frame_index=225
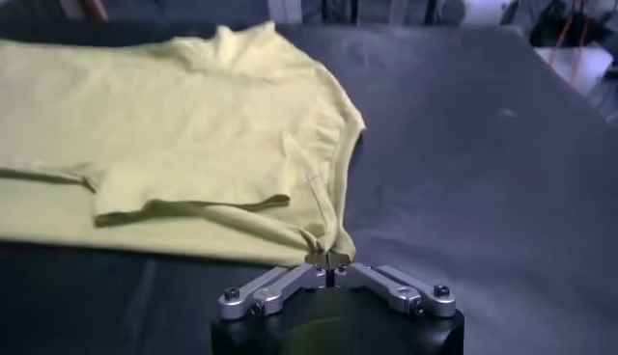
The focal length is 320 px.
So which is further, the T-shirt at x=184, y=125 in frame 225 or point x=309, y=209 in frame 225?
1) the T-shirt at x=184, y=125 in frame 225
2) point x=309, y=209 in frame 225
1
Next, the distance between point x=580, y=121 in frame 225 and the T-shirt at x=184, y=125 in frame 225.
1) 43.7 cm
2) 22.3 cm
1
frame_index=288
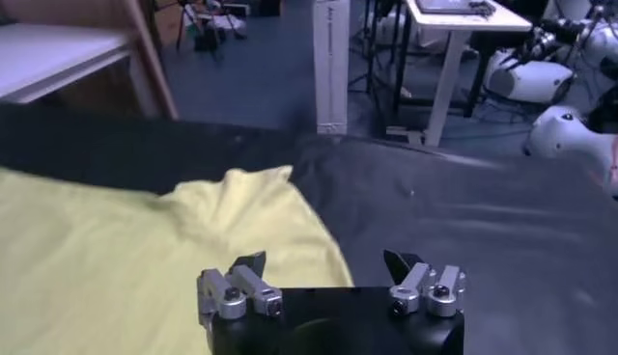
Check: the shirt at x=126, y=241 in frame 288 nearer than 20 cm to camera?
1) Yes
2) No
2
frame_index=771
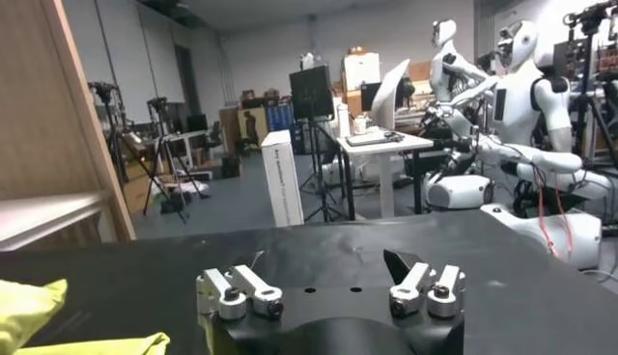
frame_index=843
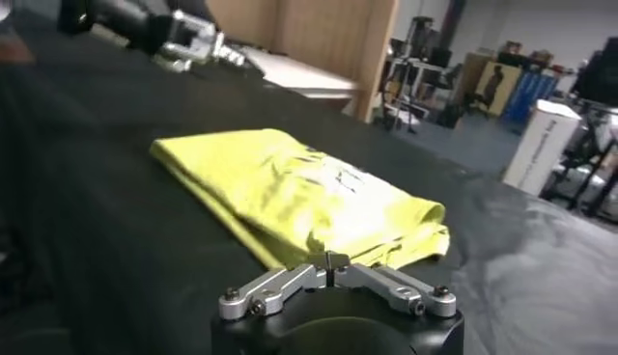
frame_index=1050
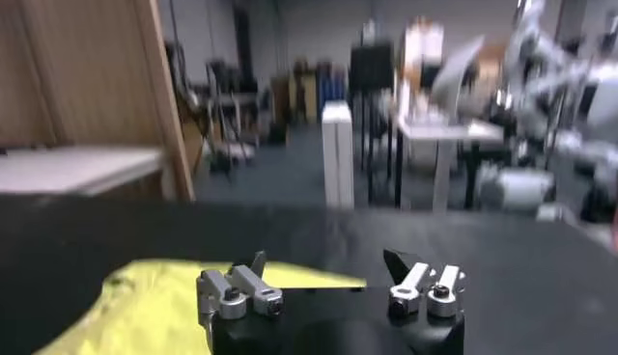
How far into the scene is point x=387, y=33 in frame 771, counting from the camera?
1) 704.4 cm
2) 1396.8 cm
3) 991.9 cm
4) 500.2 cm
1
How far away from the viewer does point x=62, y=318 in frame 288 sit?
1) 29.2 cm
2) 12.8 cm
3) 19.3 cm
1
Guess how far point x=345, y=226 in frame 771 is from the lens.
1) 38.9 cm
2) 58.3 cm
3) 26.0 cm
2
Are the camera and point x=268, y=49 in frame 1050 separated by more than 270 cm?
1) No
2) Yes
2
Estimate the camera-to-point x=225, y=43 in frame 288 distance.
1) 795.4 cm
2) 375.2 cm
2
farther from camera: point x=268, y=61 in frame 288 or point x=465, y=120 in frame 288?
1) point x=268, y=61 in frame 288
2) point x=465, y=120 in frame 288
1
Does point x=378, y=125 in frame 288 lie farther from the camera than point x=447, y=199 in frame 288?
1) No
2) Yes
2
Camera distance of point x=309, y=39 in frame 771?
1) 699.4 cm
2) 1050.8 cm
1
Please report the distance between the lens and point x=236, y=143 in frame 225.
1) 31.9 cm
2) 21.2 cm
1
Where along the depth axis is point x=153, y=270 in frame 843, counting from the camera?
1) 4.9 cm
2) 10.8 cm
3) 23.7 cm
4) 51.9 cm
3
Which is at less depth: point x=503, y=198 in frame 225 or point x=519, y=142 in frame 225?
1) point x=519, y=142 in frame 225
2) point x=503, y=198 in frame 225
2
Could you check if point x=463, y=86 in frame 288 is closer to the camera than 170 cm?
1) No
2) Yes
1
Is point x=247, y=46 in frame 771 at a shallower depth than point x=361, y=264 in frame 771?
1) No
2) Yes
1
